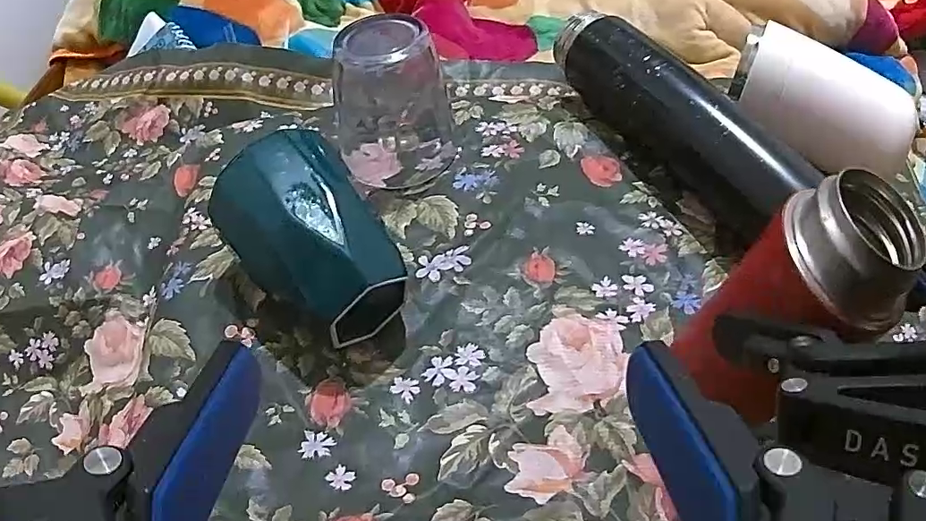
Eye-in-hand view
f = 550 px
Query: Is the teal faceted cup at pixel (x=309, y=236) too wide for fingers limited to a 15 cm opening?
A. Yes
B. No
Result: B
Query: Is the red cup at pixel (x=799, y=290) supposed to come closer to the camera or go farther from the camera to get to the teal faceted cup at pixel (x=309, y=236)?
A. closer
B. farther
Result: B
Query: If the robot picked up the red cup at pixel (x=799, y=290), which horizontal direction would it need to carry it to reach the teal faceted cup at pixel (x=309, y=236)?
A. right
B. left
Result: B
